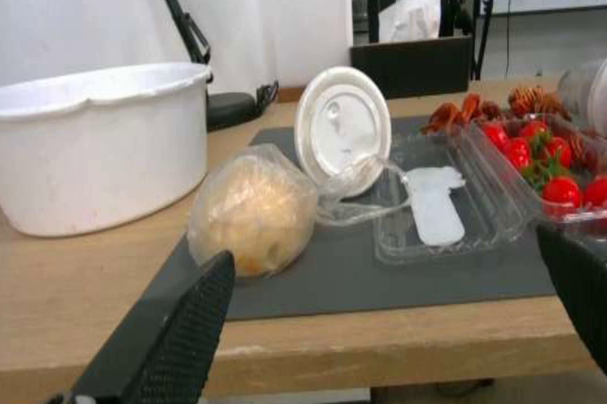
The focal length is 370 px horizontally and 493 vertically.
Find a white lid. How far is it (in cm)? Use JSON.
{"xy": [342, 117], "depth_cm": 32.9}
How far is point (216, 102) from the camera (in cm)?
66.5
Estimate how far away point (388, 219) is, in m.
0.300
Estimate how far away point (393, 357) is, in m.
0.201
